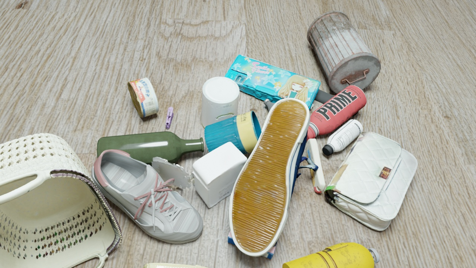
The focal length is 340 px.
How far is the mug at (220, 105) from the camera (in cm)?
76.2
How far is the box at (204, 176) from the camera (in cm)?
65.0
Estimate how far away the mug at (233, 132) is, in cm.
72.4
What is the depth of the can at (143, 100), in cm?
77.3
